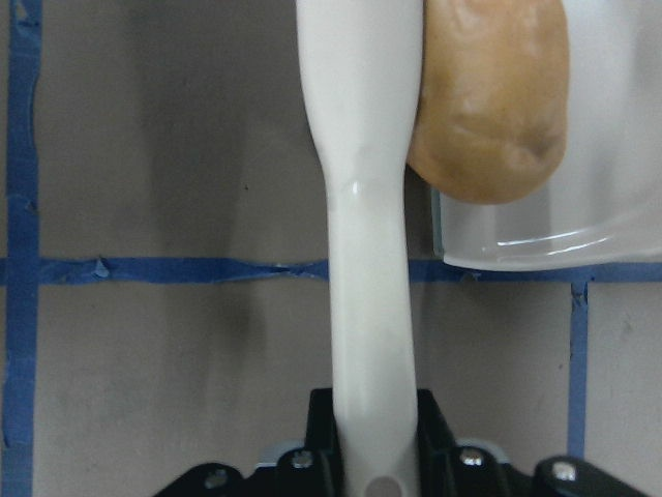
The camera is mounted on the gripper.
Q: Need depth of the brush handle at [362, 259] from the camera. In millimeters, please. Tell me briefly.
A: Looking through the camera, the brush handle at [362, 259] is about 140 mm away.
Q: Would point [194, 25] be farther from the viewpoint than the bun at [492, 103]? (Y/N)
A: Y.
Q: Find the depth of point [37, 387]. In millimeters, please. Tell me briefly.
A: The z-distance from the camera to point [37, 387] is 172 mm.
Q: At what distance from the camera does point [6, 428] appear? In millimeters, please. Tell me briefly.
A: Point [6, 428] appears at a camera distance of 170 mm.
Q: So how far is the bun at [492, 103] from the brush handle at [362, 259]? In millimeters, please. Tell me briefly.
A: Going straight from the bun at [492, 103] to the brush handle at [362, 259] covers 67 mm.
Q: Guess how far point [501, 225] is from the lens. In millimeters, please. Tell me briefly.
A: Looking through the camera, point [501, 225] is about 213 mm away.
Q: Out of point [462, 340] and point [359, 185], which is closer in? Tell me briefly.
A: Between point [462, 340] and point [359, 185], the one more in the foreground is point [359, 185].
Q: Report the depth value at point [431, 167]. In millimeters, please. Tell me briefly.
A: From where the picture was taken, point [431, 167] is about 169 mm away.
